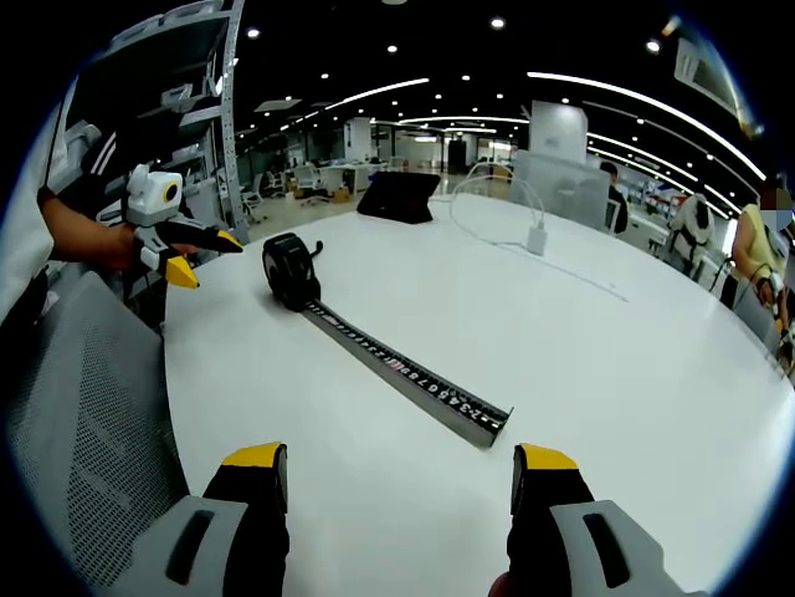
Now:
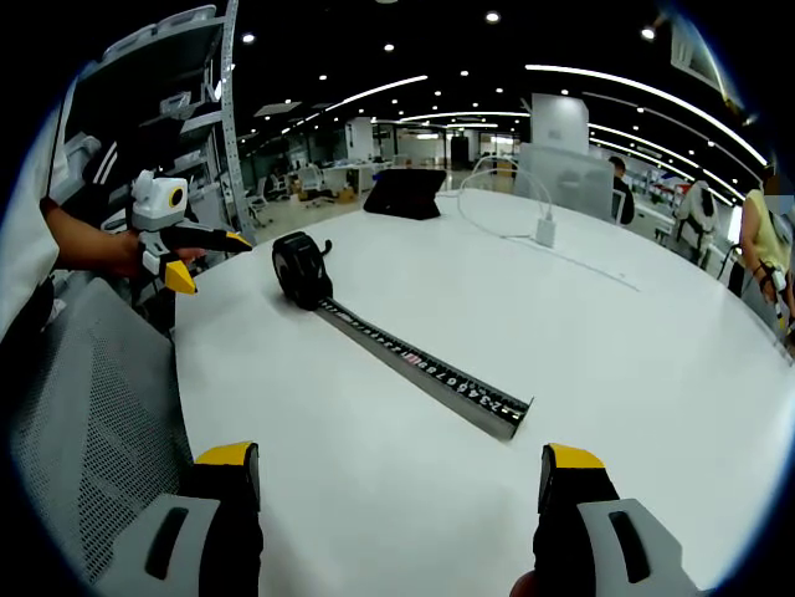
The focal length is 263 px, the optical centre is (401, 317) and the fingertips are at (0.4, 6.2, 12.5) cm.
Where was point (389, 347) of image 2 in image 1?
[373, 352]
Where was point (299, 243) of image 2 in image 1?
[290, 244]
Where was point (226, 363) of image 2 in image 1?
[215, 361]
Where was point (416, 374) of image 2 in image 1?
[398, 380]
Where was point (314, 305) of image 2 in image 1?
[302, 306]
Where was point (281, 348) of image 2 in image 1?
[268, 349]
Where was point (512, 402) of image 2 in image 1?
[492, 410]
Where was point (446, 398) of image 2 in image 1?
[427, 404]
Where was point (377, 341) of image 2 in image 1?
[361, 345]
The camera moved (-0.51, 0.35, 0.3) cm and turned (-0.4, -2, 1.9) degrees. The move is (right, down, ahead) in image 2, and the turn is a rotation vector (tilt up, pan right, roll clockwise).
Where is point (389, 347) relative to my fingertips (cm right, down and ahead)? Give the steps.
Same point in image 1: (373, 352)
Lens distortion: small
Corrected for the turn = (373, 352) rotated by (0.4, 2, -1.9) degrees = (383, 351)
Disparity in x = 383 - 389 = -6 px, too small to triangulate
Estimated depth: about 23.0 cm
Right of the camera = (x - centre x) * depth / focal length = (389 - 401) * 23.0 / 263 = -1.0 cm
Down from the camera = (y - centre y) * depth / focal length = (347 - 317) * 23.0 / 263 = 2.6 cm
Offset = (right, down, depth) - fingertips = (-1.0, 2.6, 23.0) - (0.4, 6.2, 12.5) = (-1.4, -3.6, 10.5) cm
Would the fingertips close on that exact spot? no
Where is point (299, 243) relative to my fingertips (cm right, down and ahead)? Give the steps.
Same point in image 1: (290, 244)
Lens distortion: small
Corrected for the turn = (290, 244) rotated by (0.4, 2, -1.9) degrees = (298, 247)
Disparity in y = 247 - 243 = 4 px, too small to triangulate
Estimated depth: about 27.9 cm
Right of the camera: about -11.7 cm
Down from the camera: about -8.5 cm
Offset = (right, down, depth) - fingertips = (-11.7, -8.5, 27.9) - (0.4, 6.2, 12.5) = (-12.1, -14.7, 15.4) cm
Would the fingertips close on that exact spot? no
